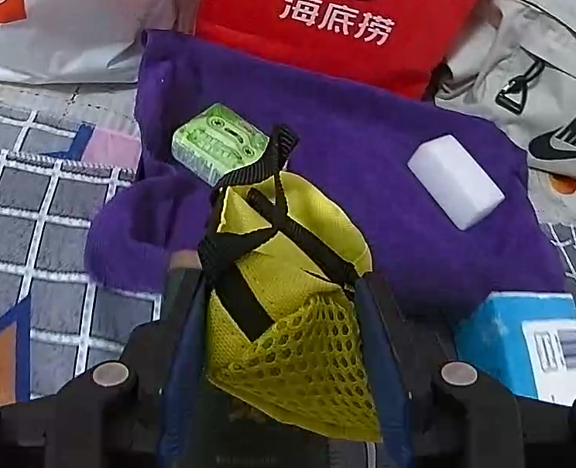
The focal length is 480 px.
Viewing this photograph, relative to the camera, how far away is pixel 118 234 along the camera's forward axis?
25.4cm

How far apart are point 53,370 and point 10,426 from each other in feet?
0.617

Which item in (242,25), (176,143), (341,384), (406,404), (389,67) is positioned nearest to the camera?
(406,404)

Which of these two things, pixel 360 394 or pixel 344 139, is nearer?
pixel 360 394

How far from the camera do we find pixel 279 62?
399 mm

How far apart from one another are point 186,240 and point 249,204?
0.172 meters

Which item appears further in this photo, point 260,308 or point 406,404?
point 260,308

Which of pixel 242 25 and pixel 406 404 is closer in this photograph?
pixel 406 404

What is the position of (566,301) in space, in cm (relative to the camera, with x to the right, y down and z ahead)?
(20.4, 5.6, 30.8)

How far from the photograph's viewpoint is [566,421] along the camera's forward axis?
0.073m

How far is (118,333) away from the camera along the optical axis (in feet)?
0.853

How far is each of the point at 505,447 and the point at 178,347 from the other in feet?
0.210

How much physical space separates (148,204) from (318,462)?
17.2cm

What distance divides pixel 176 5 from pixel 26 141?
187 millimetres

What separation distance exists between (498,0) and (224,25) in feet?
0.864

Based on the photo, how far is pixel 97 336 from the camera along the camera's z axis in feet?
0.829

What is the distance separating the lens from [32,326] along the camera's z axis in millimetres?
245

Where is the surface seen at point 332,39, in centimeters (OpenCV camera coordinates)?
(3.9, -16.5, 38.1)

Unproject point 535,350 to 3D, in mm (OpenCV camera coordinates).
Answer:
(159, 81, 274)

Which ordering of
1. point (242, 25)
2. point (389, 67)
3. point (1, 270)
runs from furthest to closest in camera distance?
1. point (389, 67)
2. point (242, 25)
3. point (1, 270)

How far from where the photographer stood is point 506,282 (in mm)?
367

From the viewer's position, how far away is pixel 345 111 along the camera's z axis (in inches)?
16.40

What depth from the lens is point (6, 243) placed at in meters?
0.263
